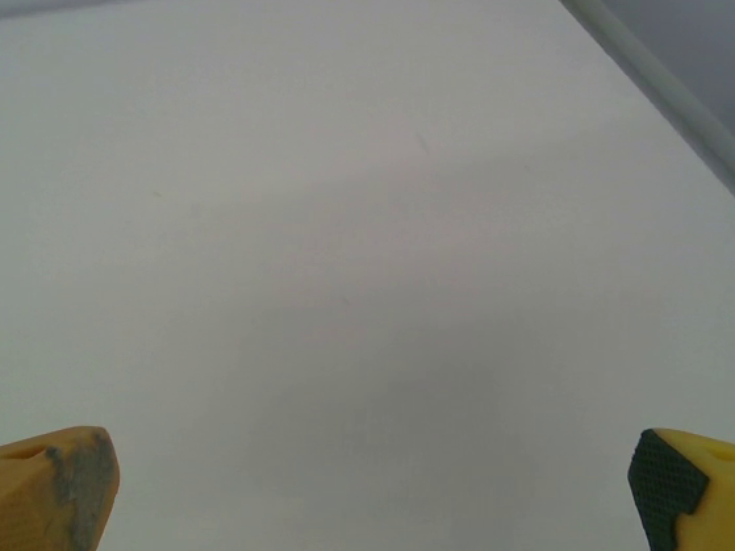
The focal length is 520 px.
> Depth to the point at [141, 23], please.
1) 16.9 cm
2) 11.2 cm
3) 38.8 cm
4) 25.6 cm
3)
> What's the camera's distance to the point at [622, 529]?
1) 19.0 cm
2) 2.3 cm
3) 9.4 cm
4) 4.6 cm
1)
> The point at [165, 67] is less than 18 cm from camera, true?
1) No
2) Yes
1)
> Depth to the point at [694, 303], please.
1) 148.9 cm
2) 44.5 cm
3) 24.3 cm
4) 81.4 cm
3)
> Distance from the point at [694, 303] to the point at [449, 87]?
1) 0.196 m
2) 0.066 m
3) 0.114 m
1)
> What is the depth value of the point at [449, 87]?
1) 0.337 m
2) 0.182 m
1)
